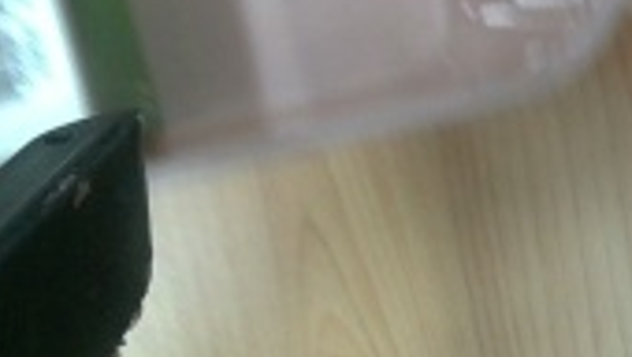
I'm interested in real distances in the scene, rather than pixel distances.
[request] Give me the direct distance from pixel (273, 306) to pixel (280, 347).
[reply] 1.3 cm
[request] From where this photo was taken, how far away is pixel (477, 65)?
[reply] 25.1 cm
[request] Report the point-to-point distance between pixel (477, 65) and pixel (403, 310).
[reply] 8.2 cm
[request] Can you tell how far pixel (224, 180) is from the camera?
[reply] 25.6 cm
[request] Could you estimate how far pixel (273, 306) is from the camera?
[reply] 26.1 cm
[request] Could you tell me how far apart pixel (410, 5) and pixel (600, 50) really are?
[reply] 6.4 cm
